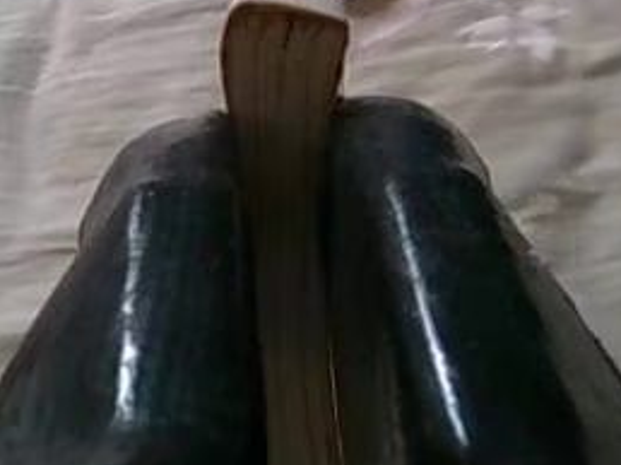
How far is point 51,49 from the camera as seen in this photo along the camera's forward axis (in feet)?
1.826

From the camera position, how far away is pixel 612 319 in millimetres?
387

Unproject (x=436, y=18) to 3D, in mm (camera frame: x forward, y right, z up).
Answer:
(492, 65, 111)

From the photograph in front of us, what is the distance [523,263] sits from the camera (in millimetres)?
71

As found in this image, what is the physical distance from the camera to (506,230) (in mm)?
73

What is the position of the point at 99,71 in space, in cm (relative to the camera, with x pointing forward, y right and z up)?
(53.7, -12.2, 9.2)

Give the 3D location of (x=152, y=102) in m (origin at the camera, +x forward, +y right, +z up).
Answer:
(0.513, -0.087, 0.071)

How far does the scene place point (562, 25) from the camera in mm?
468

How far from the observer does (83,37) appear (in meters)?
0.554

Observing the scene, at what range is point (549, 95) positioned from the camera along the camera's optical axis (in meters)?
0.450

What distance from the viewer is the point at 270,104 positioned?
0.090 meters

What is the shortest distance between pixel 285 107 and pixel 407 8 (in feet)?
1.402

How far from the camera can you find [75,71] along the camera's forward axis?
21.34 inches
